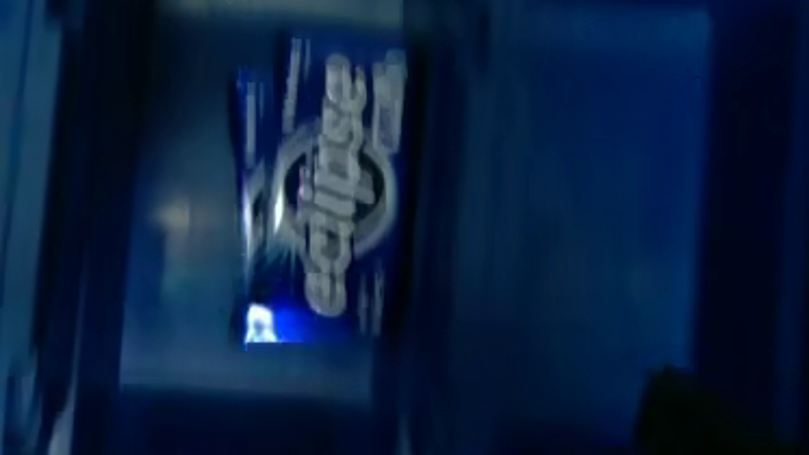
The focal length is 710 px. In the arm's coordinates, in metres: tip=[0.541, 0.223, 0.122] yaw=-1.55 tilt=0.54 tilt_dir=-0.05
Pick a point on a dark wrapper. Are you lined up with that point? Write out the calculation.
Dark wrapper: at (322, 189)
Where the gripper would land: (303, 286)
Offset right in the picture ~ 0.004 m
Offset up in the picture ~ 0.024 m
Picture right, in the arm's axes = (cos(yaw), sin(yaw)) = (cos(-1.55), sin(-1.55)) = (0.021, -1.000)
Picture up, in the arm's axes = (-sin(yaw), cos(yaw)) = (1.000, 0.021)
Move = offset right * picture right + offset up * picture up = 0.004 * (0.021, -1.000) + 0.024 * (1.000, 0.021) = (0.024, -0.003) m
Target = tip + move = (0.541, 0.223) + (0.024, -0.003) = (0.565, 0.220) m
Length of the move = sqrt(0.024**2 + (-0.003)**2) = 0.024 m
Lined up (within 0.02 m)? 0.024 >= 0.02, so no
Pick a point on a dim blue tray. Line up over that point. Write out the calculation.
Dim blue tray: at (502, 79)
Where the gripper would land: (303, 286)
Offset right in the picture ~ 0.040 m
Offset up in the picture ~ 0.048 m
Picture right, in the arm's axes = (cos(yaw), sin(yaw)) = (cos(-1.55), sin(-1.55)) = (0.021, -1.000)
Picture up, in the arm's axes = (-sin(yaw), cos(yaw)) = (1.000, 0.021)
Move = offset right * picture right + offset up * picture up = 0.040 * (0.021, -1.000) + 0.048 * (1.000, 0.021) = (0.049, -0.039) m
Target = tip + move = (0.541, 0.223) + (0.049, -0.039) = (0.590, 0.184) m
Length of the move = sqrt(0.049**2 + (-0.039)**2) = 0.063 m
Lined up already (within 0.02 m)? 0.063 >= 0.02, so no
